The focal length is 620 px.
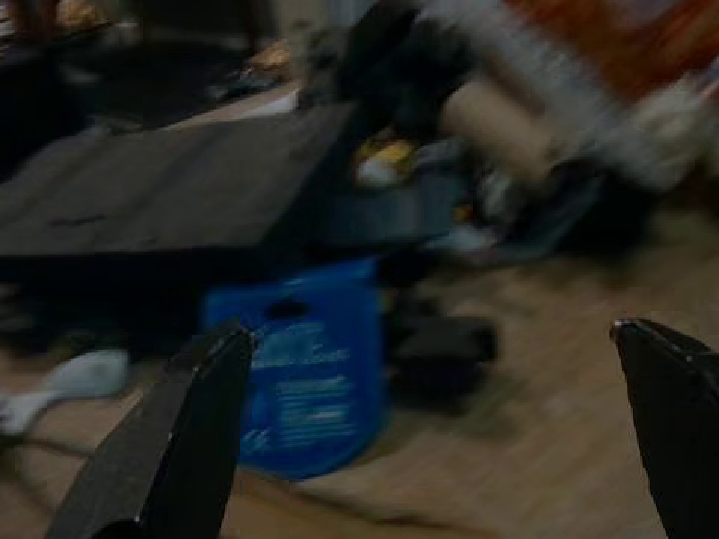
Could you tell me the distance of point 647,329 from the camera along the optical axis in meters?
0.099

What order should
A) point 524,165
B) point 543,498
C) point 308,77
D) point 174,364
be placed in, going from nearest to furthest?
point 174,364, point 543,498, point 524,165, point 308,77

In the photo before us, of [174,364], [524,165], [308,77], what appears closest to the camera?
[174,364]

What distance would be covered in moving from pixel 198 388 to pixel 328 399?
16.4cm

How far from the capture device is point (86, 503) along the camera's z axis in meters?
0.069

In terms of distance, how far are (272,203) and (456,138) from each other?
11.3 cm

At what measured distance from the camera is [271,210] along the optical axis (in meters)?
0.274

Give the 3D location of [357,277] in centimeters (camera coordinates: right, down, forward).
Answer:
(-0.1, 0.3, 25.0)

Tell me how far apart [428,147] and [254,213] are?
0.118 m

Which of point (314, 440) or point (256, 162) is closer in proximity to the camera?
point (314, 440)

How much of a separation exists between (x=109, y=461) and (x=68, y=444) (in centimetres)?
21.7

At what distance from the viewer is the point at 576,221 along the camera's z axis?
0.320 meters

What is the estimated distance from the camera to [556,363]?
271 millimetres

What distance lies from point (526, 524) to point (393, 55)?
264mm

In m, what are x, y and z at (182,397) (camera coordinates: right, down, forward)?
(-0.023, 0.016, 0.080)

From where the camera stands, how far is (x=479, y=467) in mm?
229

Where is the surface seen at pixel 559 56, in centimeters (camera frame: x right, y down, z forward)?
(11.1, -11.8, 33.5)

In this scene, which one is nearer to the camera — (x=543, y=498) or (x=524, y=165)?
(x=543, y=498)

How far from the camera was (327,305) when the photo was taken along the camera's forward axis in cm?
25.0

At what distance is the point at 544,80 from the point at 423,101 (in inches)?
2.68

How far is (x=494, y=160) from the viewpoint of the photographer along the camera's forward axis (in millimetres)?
317

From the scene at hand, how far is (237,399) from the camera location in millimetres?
99

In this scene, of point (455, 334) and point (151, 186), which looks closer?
point (455, 334)
